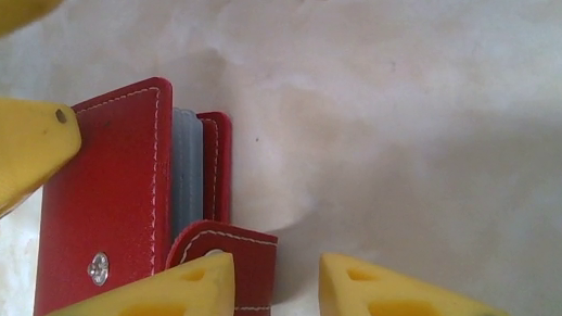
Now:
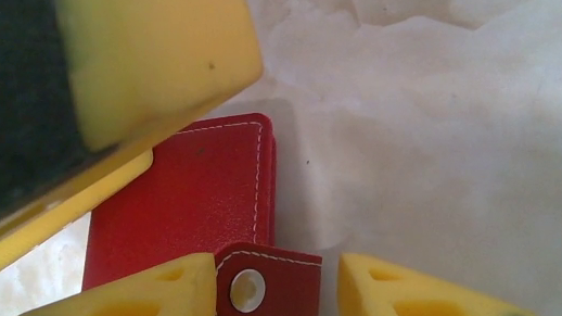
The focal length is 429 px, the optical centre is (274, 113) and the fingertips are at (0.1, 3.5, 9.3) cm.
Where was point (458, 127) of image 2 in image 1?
[398, 95]
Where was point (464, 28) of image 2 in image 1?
out of view
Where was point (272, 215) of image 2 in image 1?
[230, 194]
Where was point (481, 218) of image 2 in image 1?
[422, 185]
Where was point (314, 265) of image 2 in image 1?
[271, 245]
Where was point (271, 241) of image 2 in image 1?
[230, 219]
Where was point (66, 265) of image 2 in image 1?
[32, 259]
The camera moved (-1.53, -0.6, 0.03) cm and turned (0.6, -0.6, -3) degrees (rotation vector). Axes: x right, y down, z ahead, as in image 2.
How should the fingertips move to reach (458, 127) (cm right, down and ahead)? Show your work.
In image 1: (398, 95)
Lens distortion: small
Corrected for the turn = (398, 95) rotated by (-0.6, 0.6, 3) degrees = (403, 106)
Shift in x = 403 - 458 = -55 px
Pixels from centre = 403 - 274 = 129 px
Depth = (focal length * move right - pixels from centre * move ahead) / shift = (429 * (-1.53) - 129 * 0.03) / (-55) = (-656.37 - 3.87) / (-55) = -660.24 / (-55) = 12.0 cm
Right of the camera = (x - centre x) * depth / focal length = (458 - 274) * 12.0 / 429 = 5.1 cm
Down from the camera = (y - centre y) * depth / focal length = (127 - 113) * 12.0 / 429 = 0.4 cm
From the fingertips = (right, down, depth) - fingertips = (5.1, 0.4, 12.0) - (0.1, 3.5, 9.3) = (5.0, -3.1, 2.7) cm
Between the fingers? no
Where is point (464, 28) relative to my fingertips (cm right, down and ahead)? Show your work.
In image 1: out of view, so can't triangulate
Depth ~ 12.4 cm
Right of the camera = (x - centre x) * depth / focal length = (464 - 274) * 12.4 / 429 = 5.5 cm
Down from the camera = (y - centre y) * depth / focal length = (28 - 113) * 12.4 / 429 = -2.5 cm
From the fingertips = (right, down, depth) - fingertips = (5.5, -2.5, 12.4) - (0.1, 3.5, 9.3) = (5.4, -6.0, 3.1) cm
Between the fingers? no
